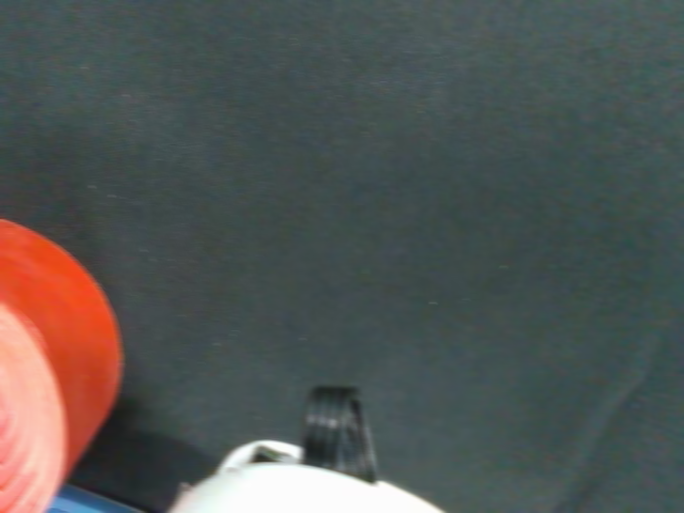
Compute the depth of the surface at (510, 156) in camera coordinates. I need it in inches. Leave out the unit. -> 8.2
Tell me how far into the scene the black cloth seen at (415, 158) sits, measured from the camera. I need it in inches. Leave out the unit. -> 8.2
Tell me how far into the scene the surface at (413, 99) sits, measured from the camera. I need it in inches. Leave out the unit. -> 8.0
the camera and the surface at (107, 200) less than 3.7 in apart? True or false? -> false
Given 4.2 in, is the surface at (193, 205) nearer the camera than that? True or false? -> false
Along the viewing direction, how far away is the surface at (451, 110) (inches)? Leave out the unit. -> 8.1
